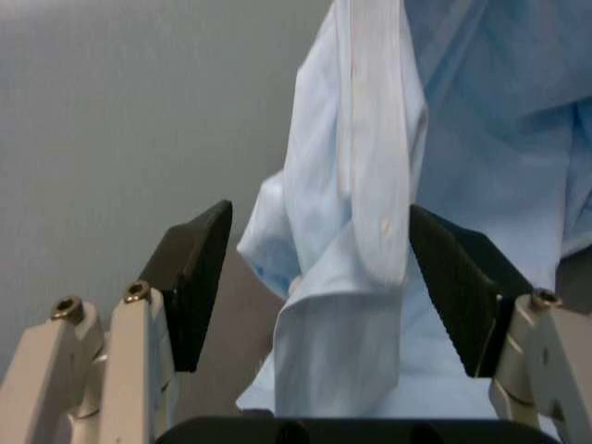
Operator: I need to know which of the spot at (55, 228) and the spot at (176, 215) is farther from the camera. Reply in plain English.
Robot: Out of the spot at (55, 228) and the spot at (176, 215), the one further from the camera is the spot at (176, 215).
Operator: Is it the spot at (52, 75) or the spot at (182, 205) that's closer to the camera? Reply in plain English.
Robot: The nearer to the camera, of the spot at (52, 75) and the spot at (182, 205), is the spot at (52, 75).
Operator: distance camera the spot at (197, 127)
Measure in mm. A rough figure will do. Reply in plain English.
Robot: The spot at (197, 127) lies at roughly 518 millimeters from the camera.
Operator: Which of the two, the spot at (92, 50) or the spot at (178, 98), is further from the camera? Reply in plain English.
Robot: Comparing how far the spot at (92, 50) and the spot at (178, 98) are from the camera, the farther is the spot at (178, 98).
